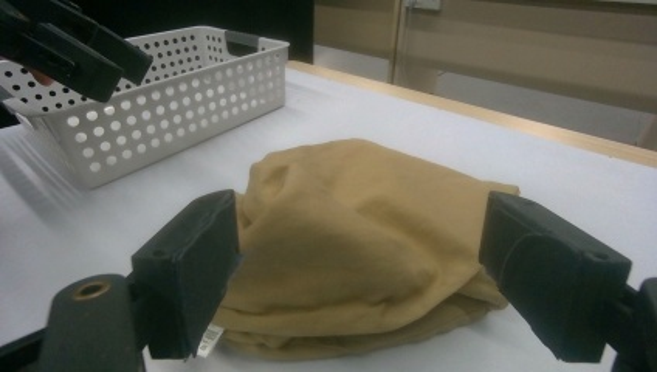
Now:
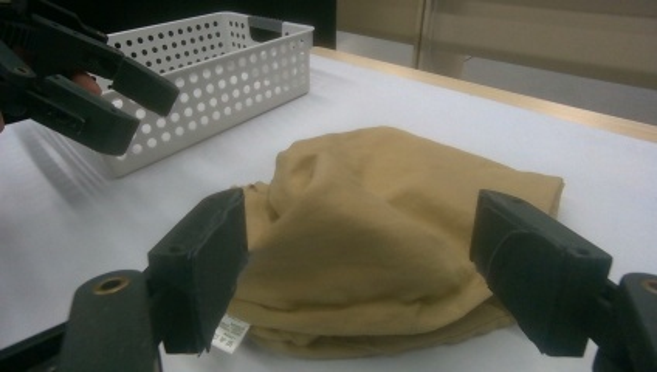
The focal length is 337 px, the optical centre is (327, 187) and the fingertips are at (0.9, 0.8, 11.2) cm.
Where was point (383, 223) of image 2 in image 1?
[349, 229]
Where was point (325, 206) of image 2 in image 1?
[294, 214]
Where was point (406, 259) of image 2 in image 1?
[371, 262]
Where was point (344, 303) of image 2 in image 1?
[314, 305]
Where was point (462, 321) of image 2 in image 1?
[424, 320]
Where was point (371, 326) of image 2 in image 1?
[339, 326]
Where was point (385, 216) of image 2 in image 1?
[351, 222]
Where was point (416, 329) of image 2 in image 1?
[381, 328]
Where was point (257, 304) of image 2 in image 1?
[231, 309]
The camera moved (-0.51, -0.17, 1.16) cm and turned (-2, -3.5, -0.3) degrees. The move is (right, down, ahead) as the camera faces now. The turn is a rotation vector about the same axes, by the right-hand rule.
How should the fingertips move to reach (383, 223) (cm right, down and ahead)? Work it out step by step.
In image 1: (349, 229)
Lens distortion: small
Without the rotation = (349, 229) rotated by (2, 3.5, 0.3) degrees = (369, 217)
Disparity in x = 369 - 383 = -14 px
Pixels from centre = 369 - 327 = 42 px
Depth = (focal length · move right - pixels from centre · move ahead) / disparity = (337 · (-0.51) - 42 · 1.16) / (-14) = (-171.87 - 48.72) / (-14) = -220.59 / (-14) = 15.8 cm
Right of the camera = (x - centre x) · depth / focal length = (383 - 327) · 15.8 / 337 = 2.6 cm
Down from the camera = (y - centre y) · depth / focal length = (223 - 187) · 15.8 / 337 = 1.7 cm
Offset = (right, down, depth) - fingertips = (2.6, 1.7, 15.8) - (0.9, 0.8, 11.2) = (1.7, 0.9, 4.6) cm
Would closing now pinch that exact spot? no
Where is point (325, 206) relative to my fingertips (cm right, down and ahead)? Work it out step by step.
In image 1: (294, 214)
Lens distortion: small
Without the rotation = (294, 214) rotated by (2, 3.5, 0.3) degrees = (315, 202)
Disparity in x = 315 - 325 = -10 px
Pixels from centre = 315 - 327 = -12 px
Depth = (focal length · move right - pixels from centre · move ahead) / disparity = (337 · (-0.51) - (-12) · 1.16) / (-10) = (-171.87 - (-13.92)) / (-10) = -157.95 / (-10) = 15.8 cm
Right of the camera = (x - centre x) · depth / focal length = (325 - 327) · 15.8 / 337 = -0.1 cm
Down from the camera = (y - centre y) · depth / focal length = (206 - 187) · 15.8 / 337 = 0.9 cm
Offset = (right, down, depth) - fingertips = (-0.1, 0.9, 15.8) - (0.9, 0.8, 11.2) = (-1.0, 0.1, 4.6) cm
Would closing now pinch that exact spot? no
